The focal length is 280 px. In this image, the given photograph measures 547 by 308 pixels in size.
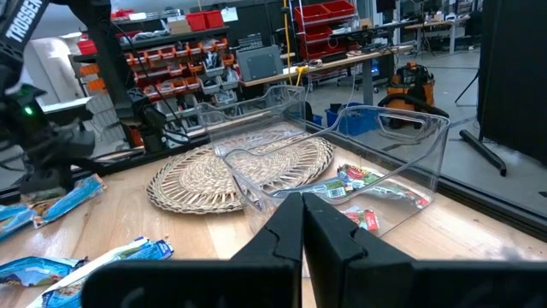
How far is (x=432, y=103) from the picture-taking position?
280.2 cm

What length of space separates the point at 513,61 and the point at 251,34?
13.165ft

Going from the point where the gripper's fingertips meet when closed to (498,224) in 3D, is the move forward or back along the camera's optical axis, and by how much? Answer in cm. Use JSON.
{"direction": "forward", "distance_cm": 19.3}

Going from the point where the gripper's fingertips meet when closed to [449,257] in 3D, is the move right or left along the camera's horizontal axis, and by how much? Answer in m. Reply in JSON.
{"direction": "right", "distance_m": 0.164}

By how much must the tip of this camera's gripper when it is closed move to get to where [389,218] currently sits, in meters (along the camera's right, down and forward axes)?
(0.131, 0.058, 0.235)

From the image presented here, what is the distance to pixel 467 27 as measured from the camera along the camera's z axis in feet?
16.374

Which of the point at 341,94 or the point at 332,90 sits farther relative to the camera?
the point at 332,90

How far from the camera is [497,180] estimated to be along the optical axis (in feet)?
5.793

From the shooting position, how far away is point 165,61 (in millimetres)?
2368

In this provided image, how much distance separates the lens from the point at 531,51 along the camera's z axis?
5.850ft

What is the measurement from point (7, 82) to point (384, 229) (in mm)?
605

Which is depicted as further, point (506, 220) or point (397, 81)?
point (397, 81)

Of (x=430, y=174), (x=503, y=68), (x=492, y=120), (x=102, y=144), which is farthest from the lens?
(x=102, y=144)

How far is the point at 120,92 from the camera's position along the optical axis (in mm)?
632

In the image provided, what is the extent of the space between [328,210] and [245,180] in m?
0.210

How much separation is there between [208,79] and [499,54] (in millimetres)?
2294

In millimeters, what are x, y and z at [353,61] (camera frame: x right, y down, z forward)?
(790, -968, 2810)

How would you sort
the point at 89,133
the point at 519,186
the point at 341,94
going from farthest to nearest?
the point at 341,94, the point at 519,186, the point at 89,133

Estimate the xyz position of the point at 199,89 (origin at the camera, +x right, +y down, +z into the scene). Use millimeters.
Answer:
(-670, -593, 2447)

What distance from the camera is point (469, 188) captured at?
345 millimetres

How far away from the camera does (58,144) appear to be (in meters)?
0.512

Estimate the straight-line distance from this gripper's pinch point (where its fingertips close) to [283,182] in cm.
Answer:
36.1

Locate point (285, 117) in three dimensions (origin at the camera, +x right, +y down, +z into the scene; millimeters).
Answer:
(27, -109, 778)

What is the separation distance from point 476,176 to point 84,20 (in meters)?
2.191

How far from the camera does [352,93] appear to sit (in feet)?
12.871

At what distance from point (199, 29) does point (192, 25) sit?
0.216 feet

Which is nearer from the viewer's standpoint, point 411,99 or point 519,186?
point 519,186
